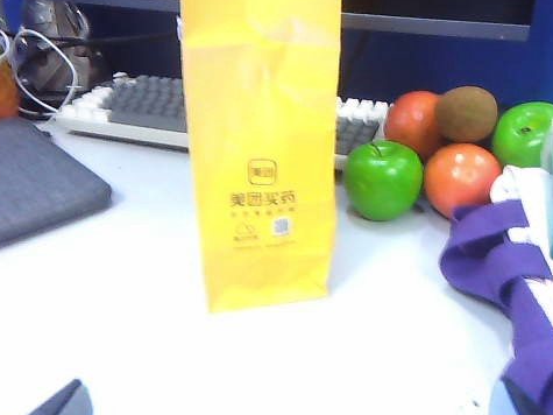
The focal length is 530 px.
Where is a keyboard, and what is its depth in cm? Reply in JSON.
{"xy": [140, 108], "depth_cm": 69.4}
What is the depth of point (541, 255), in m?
0.377
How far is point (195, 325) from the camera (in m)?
0.393
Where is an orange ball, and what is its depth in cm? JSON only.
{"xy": [460, 173], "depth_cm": 50.3}
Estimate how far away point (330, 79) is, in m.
0.339
